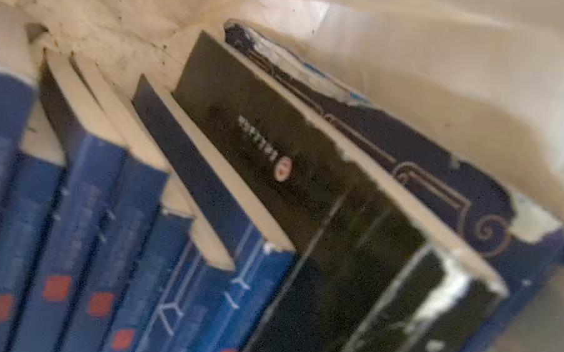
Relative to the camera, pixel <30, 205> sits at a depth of 0.08 m.
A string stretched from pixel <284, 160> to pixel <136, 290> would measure 0.05 m.
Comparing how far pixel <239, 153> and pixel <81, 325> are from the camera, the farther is pixel <239, 153>.
